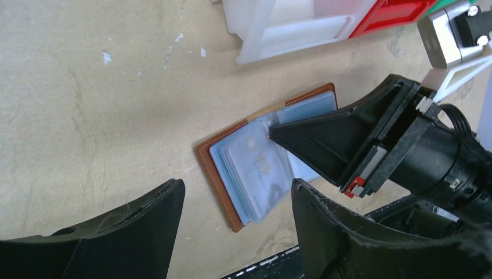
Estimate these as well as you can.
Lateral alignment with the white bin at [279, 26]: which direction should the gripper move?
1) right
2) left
1
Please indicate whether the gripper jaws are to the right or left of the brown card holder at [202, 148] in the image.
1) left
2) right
2
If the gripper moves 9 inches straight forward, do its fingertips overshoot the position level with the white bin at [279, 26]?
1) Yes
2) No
1
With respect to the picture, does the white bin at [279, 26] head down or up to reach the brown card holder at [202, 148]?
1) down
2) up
1
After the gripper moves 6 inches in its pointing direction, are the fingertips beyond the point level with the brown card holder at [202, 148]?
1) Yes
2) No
1
